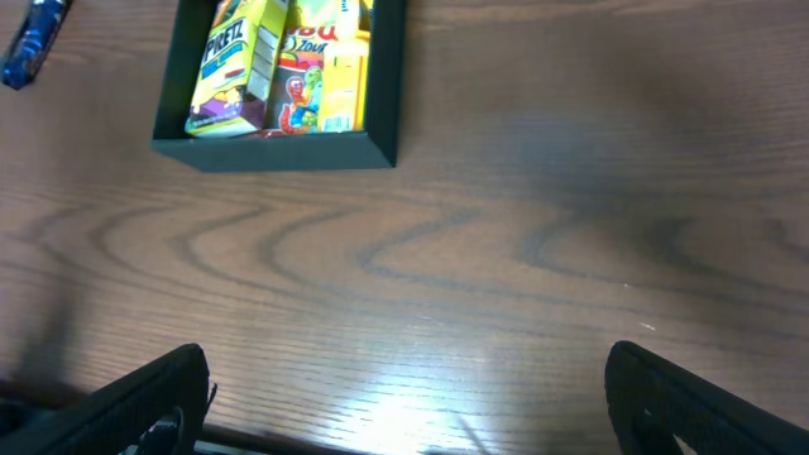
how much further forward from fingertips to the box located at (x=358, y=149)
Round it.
10 inches
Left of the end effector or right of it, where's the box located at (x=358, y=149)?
left
